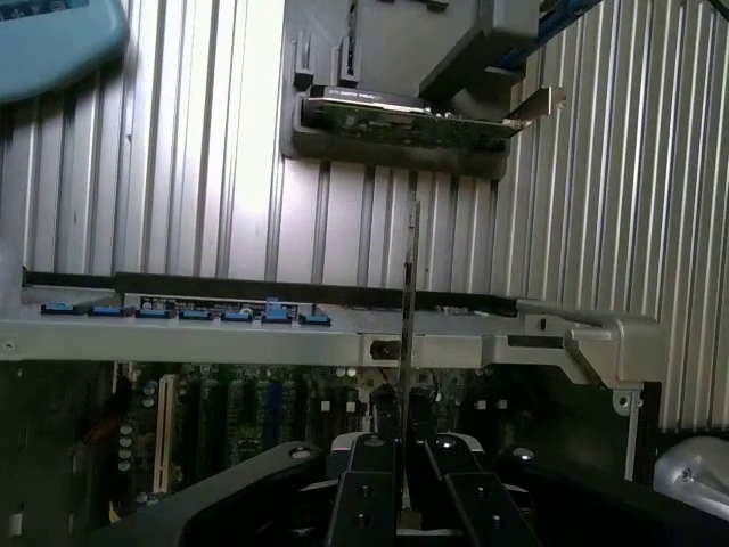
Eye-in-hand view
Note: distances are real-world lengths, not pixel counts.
I'm wondering how far the spot at pixel [254, 81] is from the spot at pixel [482, 272]. Answer: 25.9 cm.
Tell me the distance between the camera and the spot at pixel [296, 255]. Answer: 38.0 cm.
Can you tell if the spot at pixel [695, 452] is more than 30 cm away from the camera? Answer: Yep.
